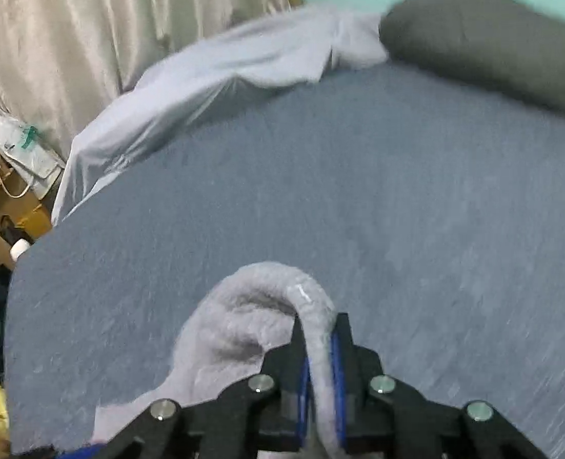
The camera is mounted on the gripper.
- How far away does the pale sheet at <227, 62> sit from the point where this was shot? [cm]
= 75.6
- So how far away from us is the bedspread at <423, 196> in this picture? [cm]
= 39.1
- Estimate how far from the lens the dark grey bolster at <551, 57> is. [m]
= 0.393
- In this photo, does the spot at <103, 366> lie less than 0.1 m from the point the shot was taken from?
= no
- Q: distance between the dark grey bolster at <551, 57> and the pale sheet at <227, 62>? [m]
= 0.784
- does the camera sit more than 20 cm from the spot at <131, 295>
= yes
